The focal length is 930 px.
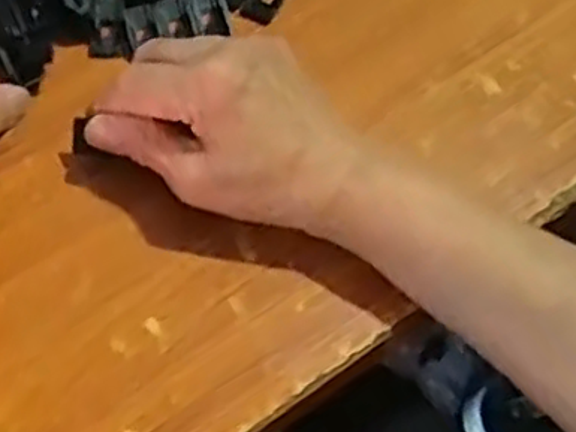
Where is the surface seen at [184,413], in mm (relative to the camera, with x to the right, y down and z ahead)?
(-44, 83, 392)

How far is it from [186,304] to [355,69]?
15.9 centimetres

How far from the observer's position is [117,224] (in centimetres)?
43.3

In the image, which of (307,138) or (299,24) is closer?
(307,138)

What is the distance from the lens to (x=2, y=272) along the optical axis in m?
0.42

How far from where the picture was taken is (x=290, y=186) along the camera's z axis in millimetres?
400

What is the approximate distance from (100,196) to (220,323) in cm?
8.6

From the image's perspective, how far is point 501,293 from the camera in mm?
390

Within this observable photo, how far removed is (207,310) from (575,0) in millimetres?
263

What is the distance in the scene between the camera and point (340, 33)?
0.50 meters

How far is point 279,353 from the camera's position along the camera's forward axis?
40.7 centimetres

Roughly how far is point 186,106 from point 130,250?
7.8 centimetres

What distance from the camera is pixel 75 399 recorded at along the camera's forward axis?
393 millimetres

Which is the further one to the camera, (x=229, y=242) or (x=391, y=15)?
(x=391, y=15)

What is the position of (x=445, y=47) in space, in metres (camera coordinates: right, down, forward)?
(0.082, -0.090, 0.500)

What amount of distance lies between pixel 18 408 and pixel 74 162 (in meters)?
0.12

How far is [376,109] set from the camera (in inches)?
18.60

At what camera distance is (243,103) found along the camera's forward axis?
0.39m

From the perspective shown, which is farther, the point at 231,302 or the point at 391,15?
the point at 391,15

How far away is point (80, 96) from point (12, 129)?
40 millimetres

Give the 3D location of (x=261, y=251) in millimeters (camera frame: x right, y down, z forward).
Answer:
(-13, 17, 432)
